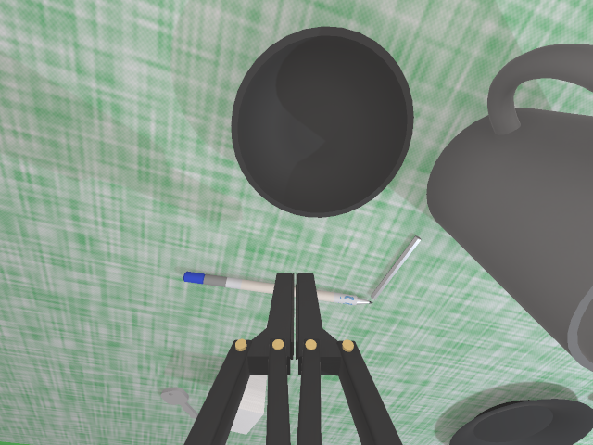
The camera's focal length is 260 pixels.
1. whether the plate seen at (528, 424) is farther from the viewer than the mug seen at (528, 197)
yep
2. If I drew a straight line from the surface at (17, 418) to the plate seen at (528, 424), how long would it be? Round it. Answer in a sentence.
The surface at (17, 418) and the plate seen at (528, 424) are 60 cm apart.
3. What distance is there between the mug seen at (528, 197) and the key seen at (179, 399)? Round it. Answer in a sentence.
The distance separating the mug seen at (528, 197) and the key seen at (179, 399) is roughly 34 cm.
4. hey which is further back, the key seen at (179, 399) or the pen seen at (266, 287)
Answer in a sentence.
In this photo, of the key seen at (179, 399) and the pen seen at (266, 287), the more distant one is the key.
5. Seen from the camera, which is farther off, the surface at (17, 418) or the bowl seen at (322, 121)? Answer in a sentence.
Looking at the surface at (17, 418) and the bowl seen at (322, 121), the one further back is the surface at (17, 418).
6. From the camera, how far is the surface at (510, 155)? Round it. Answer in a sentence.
Measured from the camera, the surface at (510, 155) is 12 cm away.
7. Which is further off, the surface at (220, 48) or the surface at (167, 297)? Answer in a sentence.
Of the surface at (220, 48) and the surface at (167, 297), the camera is farther from the surface at (167, 297).
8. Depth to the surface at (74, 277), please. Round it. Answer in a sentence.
Measured from the camera, the surface at (74, 277) is 20 cm away.
